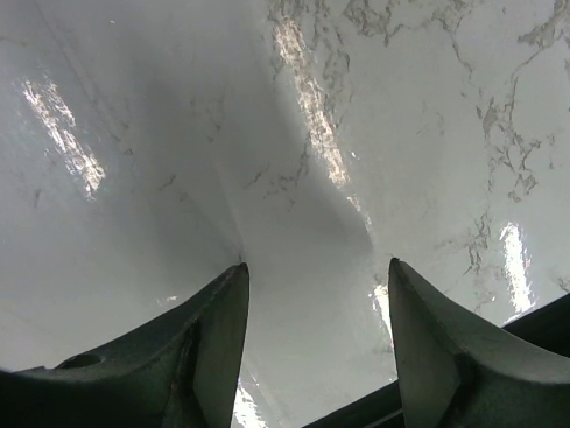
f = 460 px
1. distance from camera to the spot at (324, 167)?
roughly 14.6 centimetres
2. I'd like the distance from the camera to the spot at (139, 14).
roughly 12.1 centimetres
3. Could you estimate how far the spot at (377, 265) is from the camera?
roughly 16.3 centimetres
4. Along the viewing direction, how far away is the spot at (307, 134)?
roughly 14.1 centimetres
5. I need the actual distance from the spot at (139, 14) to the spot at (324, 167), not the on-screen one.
roughly 6.7 centimetres
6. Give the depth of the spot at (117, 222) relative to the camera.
roughly 13.9 centimetres
